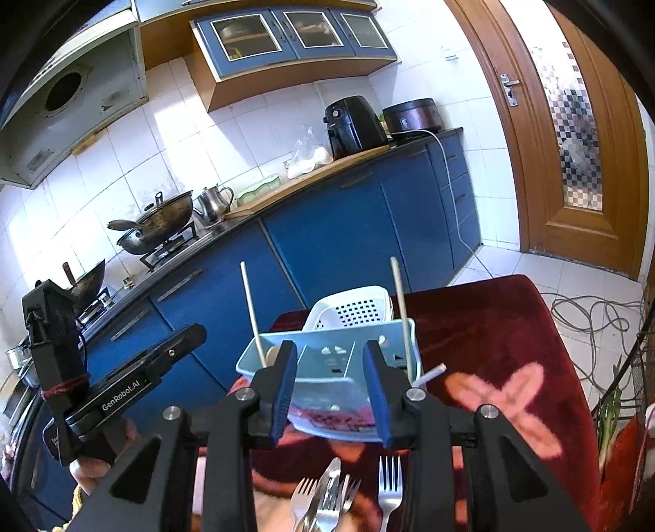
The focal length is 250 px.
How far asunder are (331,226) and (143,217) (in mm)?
602

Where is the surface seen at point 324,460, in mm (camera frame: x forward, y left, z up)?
(252, 4, -215)

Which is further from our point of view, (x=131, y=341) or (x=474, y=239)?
(x=474, y=239)

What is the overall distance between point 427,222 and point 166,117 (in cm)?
132.3

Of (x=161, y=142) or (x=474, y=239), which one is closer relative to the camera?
(x=161, y=142)

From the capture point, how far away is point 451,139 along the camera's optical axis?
42.11 inches

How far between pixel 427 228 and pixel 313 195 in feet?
1.978

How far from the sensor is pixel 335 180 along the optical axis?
30.04 inches

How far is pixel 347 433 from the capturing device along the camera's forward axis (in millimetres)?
263

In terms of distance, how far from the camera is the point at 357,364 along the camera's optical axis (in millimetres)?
243

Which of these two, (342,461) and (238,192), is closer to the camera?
(342,461)

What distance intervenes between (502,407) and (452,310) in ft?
0.653

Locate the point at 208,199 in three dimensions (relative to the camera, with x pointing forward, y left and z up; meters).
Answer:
(0.914, 0.497, 0.352)

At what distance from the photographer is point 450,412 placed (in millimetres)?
71

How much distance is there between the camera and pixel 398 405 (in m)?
0.076

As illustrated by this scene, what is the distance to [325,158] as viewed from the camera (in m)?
0.963

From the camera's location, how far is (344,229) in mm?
830
